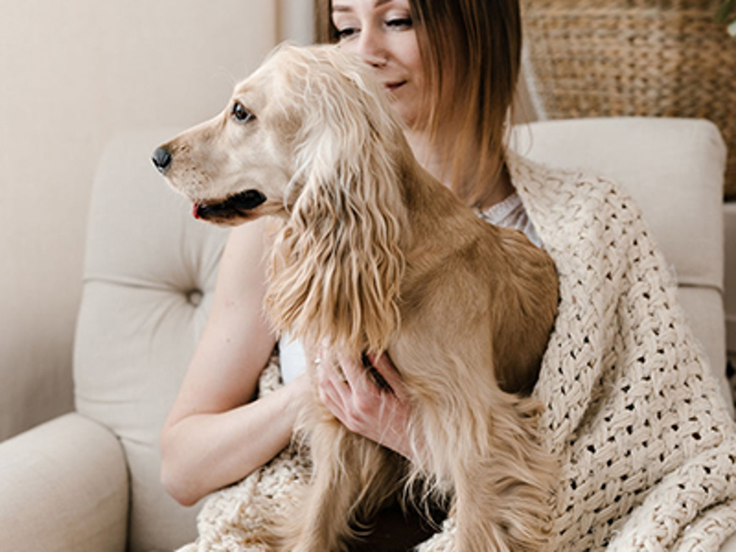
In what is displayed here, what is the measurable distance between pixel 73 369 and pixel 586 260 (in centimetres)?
117

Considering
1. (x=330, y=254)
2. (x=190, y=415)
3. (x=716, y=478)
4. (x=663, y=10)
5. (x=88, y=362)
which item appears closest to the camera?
(x=330, y=254)

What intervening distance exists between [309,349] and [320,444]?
0.55ft

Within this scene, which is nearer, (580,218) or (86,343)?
(580,218)

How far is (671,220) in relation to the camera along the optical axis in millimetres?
1484

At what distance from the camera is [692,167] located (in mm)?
1515

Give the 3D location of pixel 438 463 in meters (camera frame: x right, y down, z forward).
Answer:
(0.09, 0.23, 0.99)

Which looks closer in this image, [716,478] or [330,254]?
[330,254]

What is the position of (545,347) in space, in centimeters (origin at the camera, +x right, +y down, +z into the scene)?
(25, 10, 112)

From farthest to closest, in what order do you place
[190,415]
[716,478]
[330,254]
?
1. [190,415]
2. [716,478]
3. [330,254]

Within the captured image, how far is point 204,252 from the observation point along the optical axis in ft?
5.21

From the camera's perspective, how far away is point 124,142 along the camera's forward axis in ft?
5.42

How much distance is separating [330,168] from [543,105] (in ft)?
4.84

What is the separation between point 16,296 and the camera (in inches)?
63.6

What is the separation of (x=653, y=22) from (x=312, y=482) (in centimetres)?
143

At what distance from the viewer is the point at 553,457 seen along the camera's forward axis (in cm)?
102

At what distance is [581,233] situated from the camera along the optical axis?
1.19m

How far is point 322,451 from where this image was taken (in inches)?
44.6

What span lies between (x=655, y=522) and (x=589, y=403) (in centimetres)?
20

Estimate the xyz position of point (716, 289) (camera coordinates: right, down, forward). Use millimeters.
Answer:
(658, 26, 1499)

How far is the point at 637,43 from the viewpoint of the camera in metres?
1.98

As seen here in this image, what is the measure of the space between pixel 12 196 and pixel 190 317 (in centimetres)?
43
